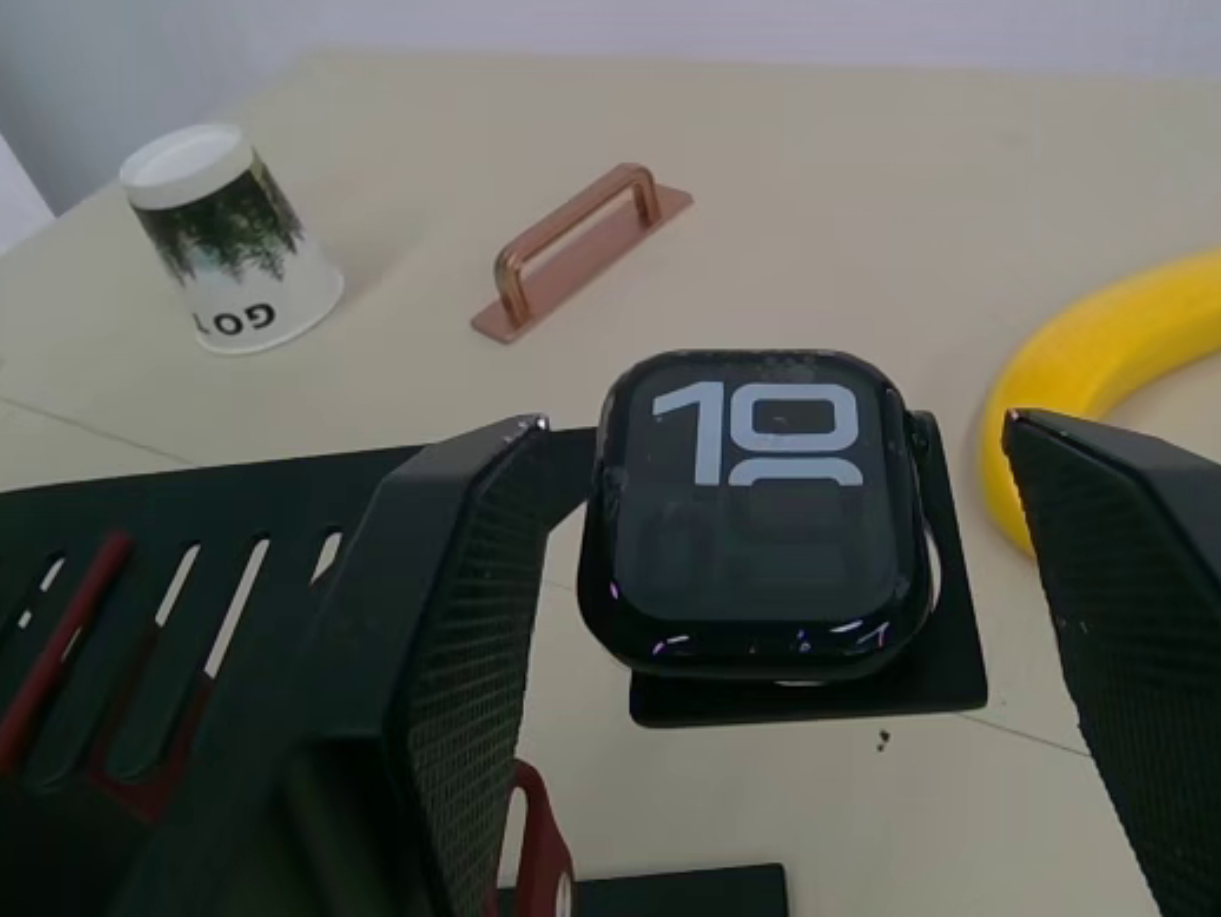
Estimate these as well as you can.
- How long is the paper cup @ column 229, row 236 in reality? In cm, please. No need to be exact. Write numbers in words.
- eleven centimetres
